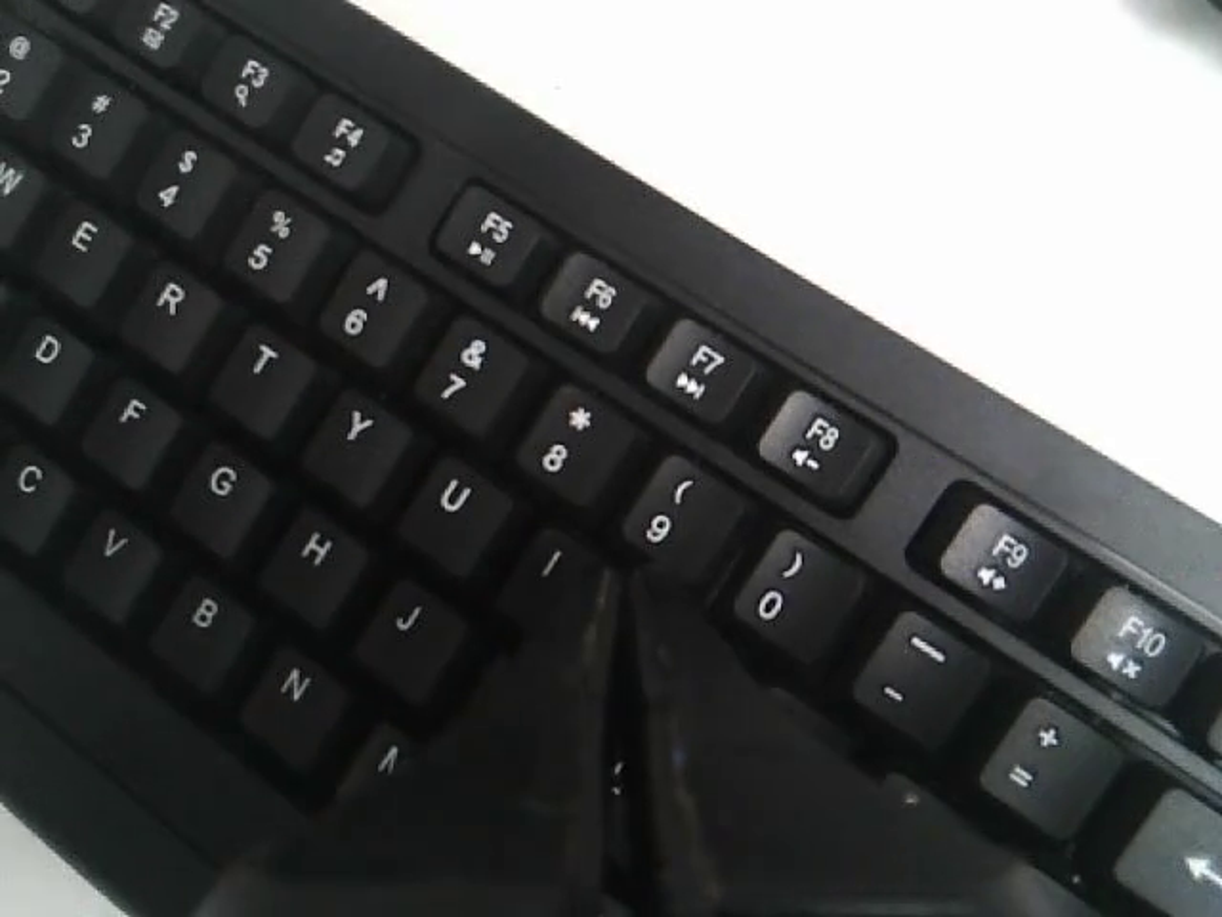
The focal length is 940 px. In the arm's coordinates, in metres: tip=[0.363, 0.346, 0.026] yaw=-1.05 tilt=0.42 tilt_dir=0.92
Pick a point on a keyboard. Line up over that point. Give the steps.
Keyboard: at (367, 363)
Where the gripper would land: (638, 657)
Offset right in the picture ≈ -0.044 m
Offset up in the picture ≈ 0.042 m
Picture right, in the arm's axes = (cos(yaw), sin(yaw)) = (cos(-1.05), sin(-1.05)) = (0.498, -0.867)
Picture up, in the arm's axes = (-sin(yaw), cos(yaw)) = (0.867, 0.498)
Move = offset right · picture right + offset up · picture up = -0.044 · (0.498, -0.867) + 0.042 · (0.867, 0.498) = (0.015, 0.059) m
New position = tip + move = (0.363, 0.346) + (0.015, 0.059) = (0.378, 0.405) m
Distance to move = √(0.015² + 0.059²) = 0.061 m
Lined up already (within 0.02 m)? 0.061 ≥ 0.02, so no
